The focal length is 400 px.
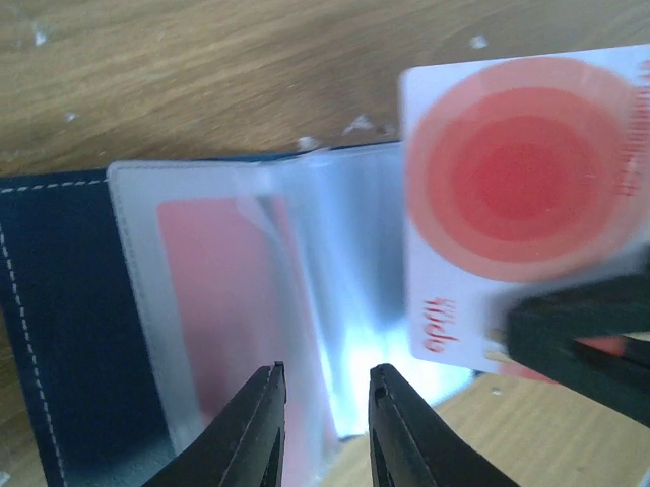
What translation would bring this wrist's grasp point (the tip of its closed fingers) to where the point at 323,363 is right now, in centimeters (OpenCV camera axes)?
(-0.1, 0.5, 4.0)

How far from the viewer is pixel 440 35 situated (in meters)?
0.172

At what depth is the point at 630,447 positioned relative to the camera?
23.2 cm

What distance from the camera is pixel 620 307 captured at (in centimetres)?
8.7

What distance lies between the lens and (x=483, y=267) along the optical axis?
104 mm

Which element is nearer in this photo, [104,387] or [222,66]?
[104,387]

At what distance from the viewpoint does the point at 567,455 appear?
205 millimetres

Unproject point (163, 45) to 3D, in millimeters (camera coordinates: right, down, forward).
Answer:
(-49, -62, 120)

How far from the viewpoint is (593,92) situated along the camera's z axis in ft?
0.263

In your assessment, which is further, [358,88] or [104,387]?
[358,88]

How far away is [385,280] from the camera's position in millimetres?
142

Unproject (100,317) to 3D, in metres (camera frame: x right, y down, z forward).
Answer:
(-0.061, 0.019, 0.108)

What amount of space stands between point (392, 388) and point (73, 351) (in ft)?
0.275

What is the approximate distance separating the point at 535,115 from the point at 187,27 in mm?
104

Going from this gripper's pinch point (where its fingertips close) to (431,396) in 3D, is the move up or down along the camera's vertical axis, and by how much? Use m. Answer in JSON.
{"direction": "down", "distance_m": 0.027}

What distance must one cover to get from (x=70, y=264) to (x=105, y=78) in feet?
0.175

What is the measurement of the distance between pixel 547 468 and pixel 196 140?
222mm

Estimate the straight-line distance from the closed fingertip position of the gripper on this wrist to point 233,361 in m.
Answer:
0.038

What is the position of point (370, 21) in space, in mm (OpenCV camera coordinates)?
(18, -89, 155)

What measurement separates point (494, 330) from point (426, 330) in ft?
0.062

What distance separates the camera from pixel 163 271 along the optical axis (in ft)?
0.378

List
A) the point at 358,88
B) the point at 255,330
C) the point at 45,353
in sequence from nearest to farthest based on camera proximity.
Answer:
the point at 45,353, the point at 255,330, the point at 358,88

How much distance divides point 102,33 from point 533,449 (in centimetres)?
24.4

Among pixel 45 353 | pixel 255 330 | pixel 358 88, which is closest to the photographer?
pixel 45 353

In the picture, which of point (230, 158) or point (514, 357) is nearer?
point (514, 357)

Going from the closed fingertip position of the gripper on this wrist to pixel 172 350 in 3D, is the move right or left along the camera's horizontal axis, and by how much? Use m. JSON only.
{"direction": "left", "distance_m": 0.045}

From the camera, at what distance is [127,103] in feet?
0.377
